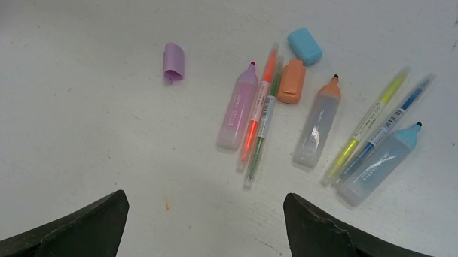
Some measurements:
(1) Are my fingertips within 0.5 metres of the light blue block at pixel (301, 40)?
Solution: yes
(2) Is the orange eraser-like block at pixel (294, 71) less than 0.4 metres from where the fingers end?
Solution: yes
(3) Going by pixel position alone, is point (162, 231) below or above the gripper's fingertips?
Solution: below
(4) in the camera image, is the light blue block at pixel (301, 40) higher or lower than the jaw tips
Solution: higher
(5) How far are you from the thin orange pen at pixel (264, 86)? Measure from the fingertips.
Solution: ~0.204 metres
